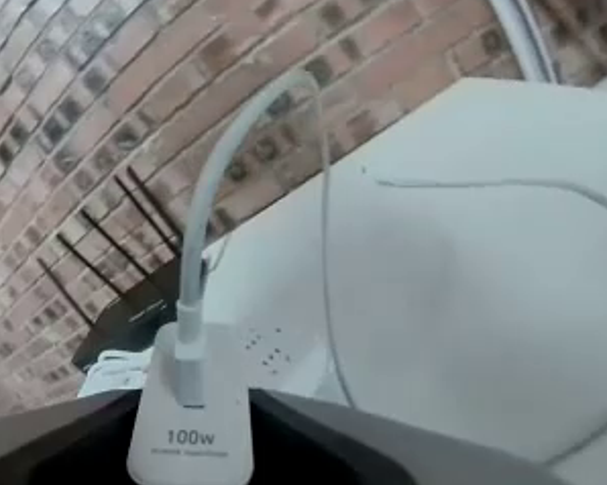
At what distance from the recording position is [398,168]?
40.1 centimetres

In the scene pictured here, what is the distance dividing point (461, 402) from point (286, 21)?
1.719 feet

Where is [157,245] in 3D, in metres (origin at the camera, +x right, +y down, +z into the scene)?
(-0.299, 0.007, 0.584)

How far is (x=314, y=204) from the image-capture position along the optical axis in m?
0.462

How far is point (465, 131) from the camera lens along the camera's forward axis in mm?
371

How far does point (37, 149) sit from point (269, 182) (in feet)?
1.604

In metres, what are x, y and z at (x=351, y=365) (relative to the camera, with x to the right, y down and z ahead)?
(0.035, 0.084, 0.211)

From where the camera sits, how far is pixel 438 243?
0.849ft

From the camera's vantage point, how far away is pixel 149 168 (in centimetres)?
51.2

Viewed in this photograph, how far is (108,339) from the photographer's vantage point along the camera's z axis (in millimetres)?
373

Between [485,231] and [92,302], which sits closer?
[485,231]

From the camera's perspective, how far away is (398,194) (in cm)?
35.4

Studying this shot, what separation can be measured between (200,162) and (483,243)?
1.488 ft

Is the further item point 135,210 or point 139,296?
point 135,210

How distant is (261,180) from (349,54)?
26.0 centimetres

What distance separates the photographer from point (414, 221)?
300mm

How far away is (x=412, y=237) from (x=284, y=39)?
1.236 ft

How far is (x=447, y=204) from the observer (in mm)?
290

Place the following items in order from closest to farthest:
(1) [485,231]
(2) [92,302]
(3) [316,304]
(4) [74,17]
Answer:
1. (1) [485,231]
2. (3) [316,304]
3. (4) [74,17]
4. (2) [92,302]

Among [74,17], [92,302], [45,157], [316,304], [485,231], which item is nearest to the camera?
[485,231]

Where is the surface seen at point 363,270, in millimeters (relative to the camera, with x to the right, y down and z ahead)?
(54, 25, 286)

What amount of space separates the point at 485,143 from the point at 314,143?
0.919ft

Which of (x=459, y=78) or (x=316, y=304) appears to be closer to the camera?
(x=316, y=304)
